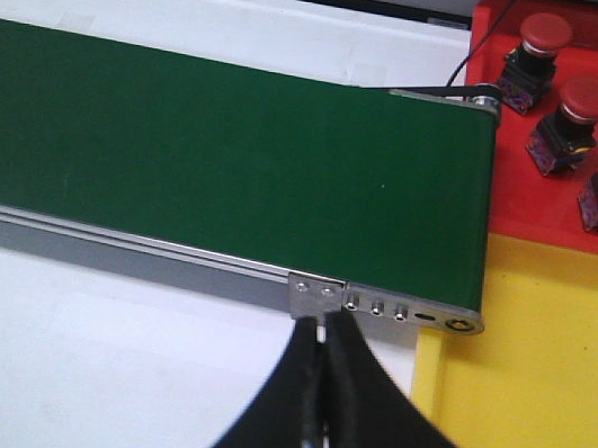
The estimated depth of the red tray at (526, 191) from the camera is 43 centimetres.
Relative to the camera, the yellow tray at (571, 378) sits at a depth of 35 centimetres.
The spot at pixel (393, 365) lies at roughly 36 centimetres from the camera.
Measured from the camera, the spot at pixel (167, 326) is 38 centimetres away.
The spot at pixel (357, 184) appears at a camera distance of 35 centimetres.
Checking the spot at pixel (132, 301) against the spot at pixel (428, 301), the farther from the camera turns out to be the spot at pixel (132, 301).
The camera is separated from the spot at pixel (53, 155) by 36 centimetres.
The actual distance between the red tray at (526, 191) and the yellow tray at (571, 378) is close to 14 centimetres.
